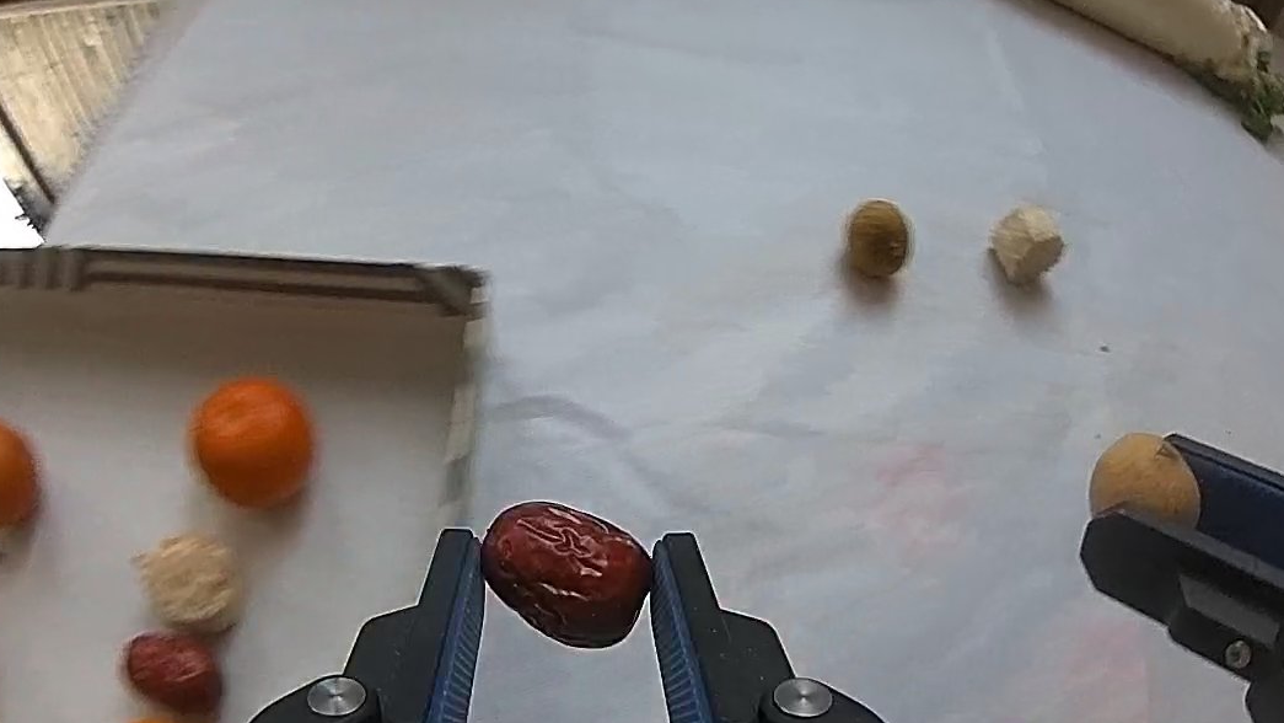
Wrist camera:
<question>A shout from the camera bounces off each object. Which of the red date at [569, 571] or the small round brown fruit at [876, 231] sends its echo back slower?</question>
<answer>The small round brown fruit.</answer>
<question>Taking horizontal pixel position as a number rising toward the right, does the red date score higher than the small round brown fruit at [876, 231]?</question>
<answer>No.</answer>
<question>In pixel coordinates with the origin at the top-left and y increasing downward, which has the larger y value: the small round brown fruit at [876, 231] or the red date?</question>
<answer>The red date.</answer>
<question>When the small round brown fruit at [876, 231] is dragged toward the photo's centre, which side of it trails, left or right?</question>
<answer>Right.</answer>
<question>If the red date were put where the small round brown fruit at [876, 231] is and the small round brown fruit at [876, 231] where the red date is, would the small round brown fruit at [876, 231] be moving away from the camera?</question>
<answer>No.</answer>
